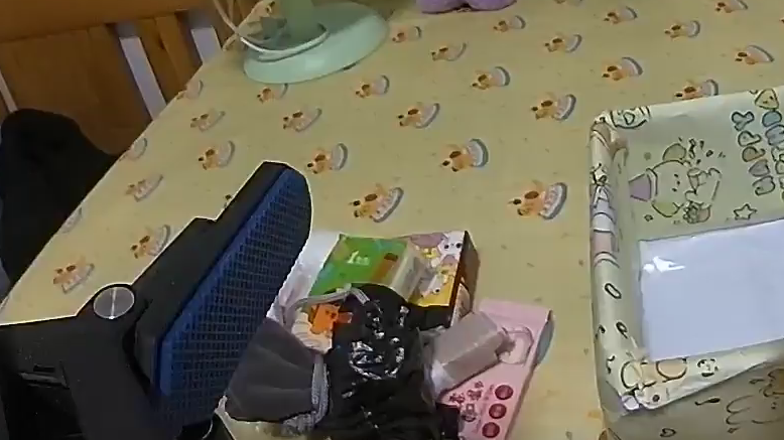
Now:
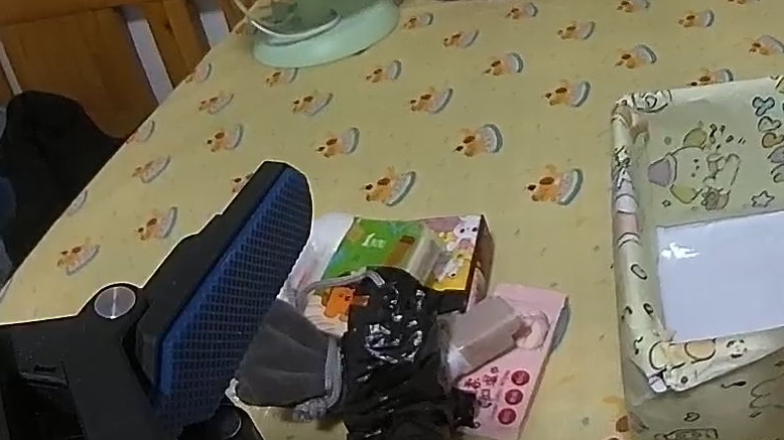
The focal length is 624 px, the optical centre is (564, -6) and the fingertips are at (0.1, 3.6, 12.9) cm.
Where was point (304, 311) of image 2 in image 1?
[292, 328]
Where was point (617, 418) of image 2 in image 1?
[598, 432]
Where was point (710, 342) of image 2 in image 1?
[681, 361]
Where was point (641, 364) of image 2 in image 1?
[614, 383]
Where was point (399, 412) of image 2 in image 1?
[384, 427]
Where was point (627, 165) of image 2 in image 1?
[604, 183]
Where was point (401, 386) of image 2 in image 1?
[385, 402]
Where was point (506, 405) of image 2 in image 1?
[490, 419]
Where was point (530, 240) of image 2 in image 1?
[516, 254]
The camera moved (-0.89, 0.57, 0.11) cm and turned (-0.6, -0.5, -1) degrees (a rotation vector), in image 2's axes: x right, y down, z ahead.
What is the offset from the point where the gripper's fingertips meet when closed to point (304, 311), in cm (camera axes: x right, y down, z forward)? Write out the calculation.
Same point in image 1: (292, 328)
Lens distortion: too large to triangulate
Estimated depth ~ 26.0 cm
Right of the camera ~ -12.9 cm
Down from the camera ~ 15.7 cm
Offset = (right, down, depth) - fingertips = (-12.9, 15.7, 26.0) - (0.1, 3.6, 12.9) = (-13.0, 12.1, 13.1) cm
Would closing now pinch that exact spot? no
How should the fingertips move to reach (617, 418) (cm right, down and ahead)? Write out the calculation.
Same point in image 1: (598, 432)
Lens distortion: too large to triangulate
Estimated depth ~ 23.1 cm
Right of the camera ~ 2.4 cm
Down from the camera ~ 19.0 cm
Offset = (right, down, depth) - fingertips = (2.4, 19.0, 23.1) - (0.1, 3.6, 12.9) = (2.3, 15.4, 10.2) cm
Would closing now pinch that exact spot? no
